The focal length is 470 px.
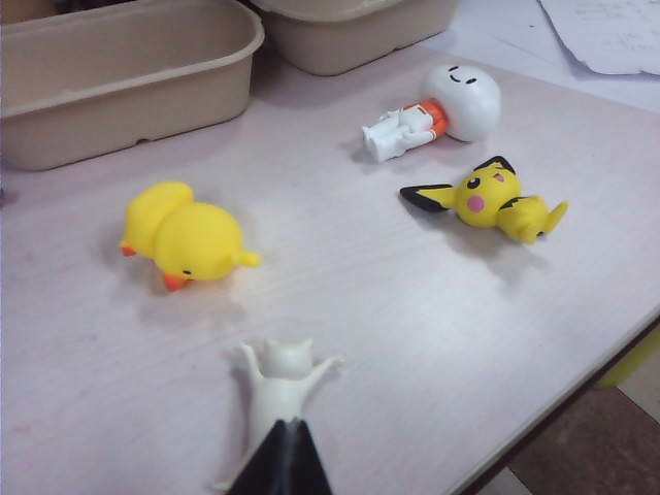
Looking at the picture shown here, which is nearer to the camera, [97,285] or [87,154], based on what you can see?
[97,285]

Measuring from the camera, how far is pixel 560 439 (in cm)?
85.8

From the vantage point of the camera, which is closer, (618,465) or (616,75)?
(616,75)

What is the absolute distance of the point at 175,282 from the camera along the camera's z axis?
207mm

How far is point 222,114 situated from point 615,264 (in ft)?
0.779

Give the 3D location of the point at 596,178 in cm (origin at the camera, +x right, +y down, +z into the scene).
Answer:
(14.5, -3.9, 26.5)

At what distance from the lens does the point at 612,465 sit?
823mm

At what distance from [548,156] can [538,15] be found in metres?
0.207

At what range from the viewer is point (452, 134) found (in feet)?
0.936

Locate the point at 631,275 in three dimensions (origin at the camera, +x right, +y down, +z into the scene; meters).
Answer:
(0.136, 0.013, 0.219)

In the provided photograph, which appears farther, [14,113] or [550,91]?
[550,91]

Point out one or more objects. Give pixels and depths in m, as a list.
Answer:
- white four-legged animal (281,376): 0.171 m
- yellow duck (187,235): 0.193 m

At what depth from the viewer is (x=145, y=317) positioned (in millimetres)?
206

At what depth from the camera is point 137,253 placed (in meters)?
0.210

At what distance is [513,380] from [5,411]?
0.195 m

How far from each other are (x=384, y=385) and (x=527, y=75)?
268 millimetres

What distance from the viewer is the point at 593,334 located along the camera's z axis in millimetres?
199

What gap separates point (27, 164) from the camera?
26.2cm
